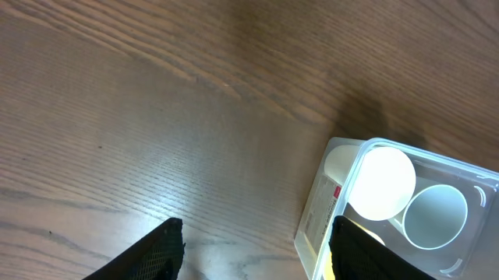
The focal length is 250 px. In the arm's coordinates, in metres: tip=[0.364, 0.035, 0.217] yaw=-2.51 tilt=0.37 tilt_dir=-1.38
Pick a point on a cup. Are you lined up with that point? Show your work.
Cup: pixel (430, 222)
Going straight down, the gripper lands at: (220, 145)
Gap right in the image: about 0.247 m
Gap up in the image: about -0.086 m
Image right, in the arm's axes = (cos(yaw), sin(yaw)) = (cos(-2.51), sin(-2.51)) = (-0.807, -0.590)
Image up, in the arm's axes = (-sin(yaw), cos(yaw)) = (0.590, -0.807)
Move = gap right * image right + gap up * image up = 0.247 * (-0.807, -0.590) + (-0.086) * (0.590, -0.807) = (-0.250, -0.076) m
Target = tip + move = (0.364, 0.035) + (-0.250, -0.076) = (0.114, -0.041) m
Distance to move = sqrt((-0.250)^2 + (-0.076)^2) = 0.261 m
Lined up (within 0.02 m)? 0.261 >= 0.02, so no
